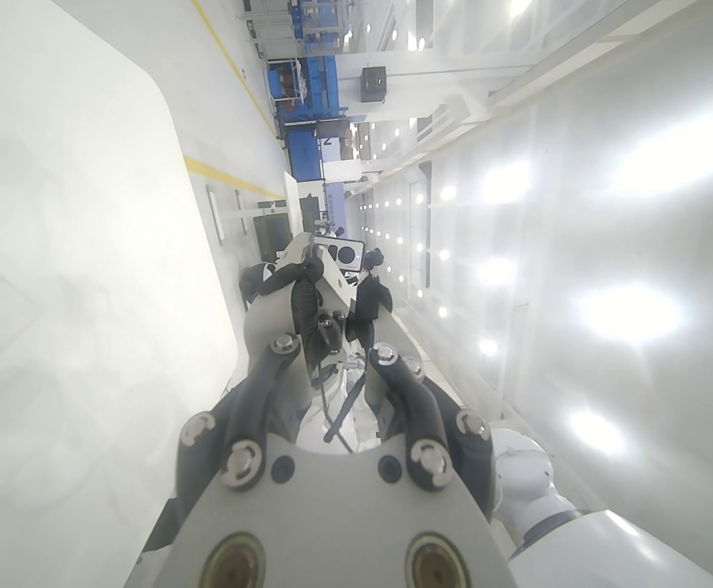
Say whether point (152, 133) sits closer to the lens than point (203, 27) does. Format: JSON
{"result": true}
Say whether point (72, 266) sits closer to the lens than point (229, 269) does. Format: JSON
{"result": true}
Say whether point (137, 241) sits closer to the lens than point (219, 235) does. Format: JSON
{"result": true}
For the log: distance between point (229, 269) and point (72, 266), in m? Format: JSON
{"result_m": 2.112}
